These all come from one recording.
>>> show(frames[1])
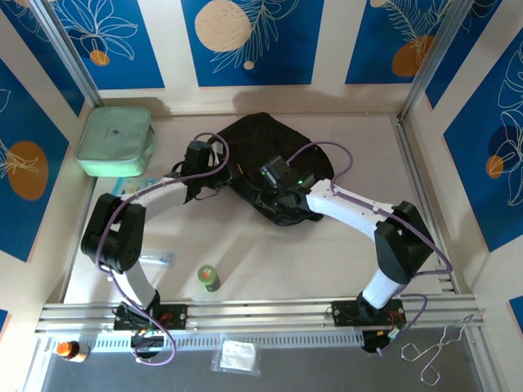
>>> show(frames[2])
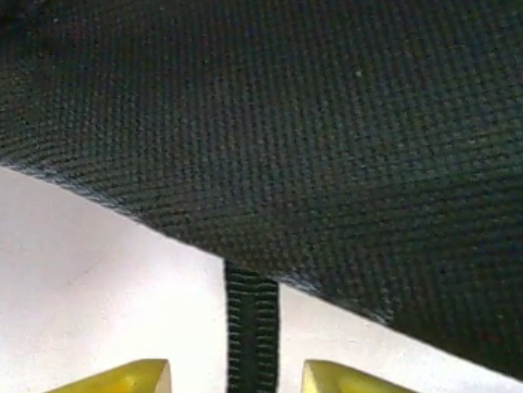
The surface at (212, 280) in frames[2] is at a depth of 215 mm.
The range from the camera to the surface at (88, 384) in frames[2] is 81 mm.
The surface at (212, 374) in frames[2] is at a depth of 225 mm.
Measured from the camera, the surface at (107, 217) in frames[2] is 228 mm away.
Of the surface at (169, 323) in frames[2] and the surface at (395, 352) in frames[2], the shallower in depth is the surface at (395, 352) in frames[2].
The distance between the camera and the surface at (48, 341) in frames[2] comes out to 259 mm.
